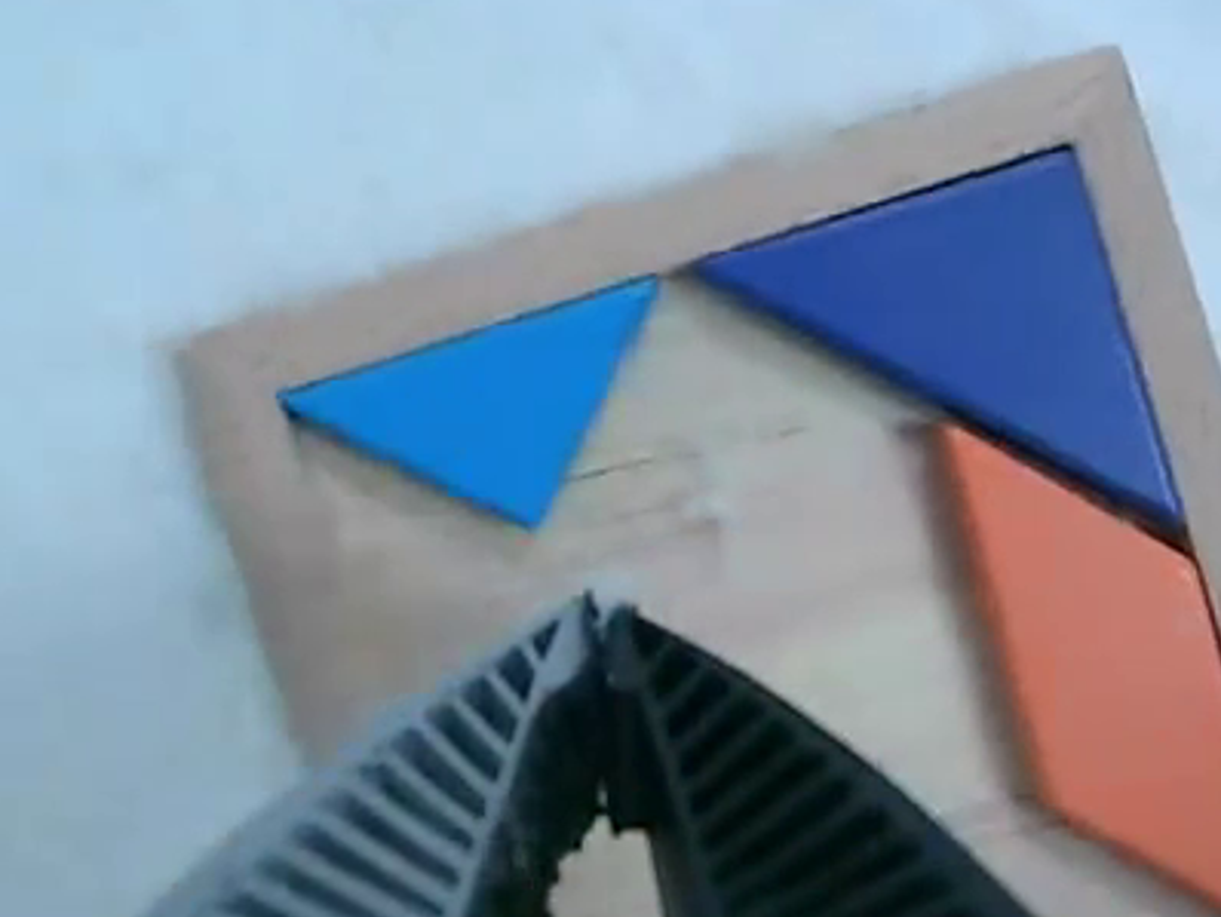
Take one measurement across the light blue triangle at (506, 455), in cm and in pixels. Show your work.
Actual size ≈ 2.4 cm
Edges: (466, 332), (529, 525)
Size in the image = √((529 − 466)² + (525 − 332)²) = 203 px
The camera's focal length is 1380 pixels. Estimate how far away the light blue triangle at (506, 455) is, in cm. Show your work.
Depth = focal length × actual size / size in the image = 1380 × 2.4 / 203 = 16.3 cm
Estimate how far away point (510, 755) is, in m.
0.106
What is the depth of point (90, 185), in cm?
17.3
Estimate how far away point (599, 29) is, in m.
0.174
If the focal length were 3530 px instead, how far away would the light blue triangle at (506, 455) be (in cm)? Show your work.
Depth = focal length × actual size / size in the image = 3530 × 2.4 / 203 = 41.7 cm
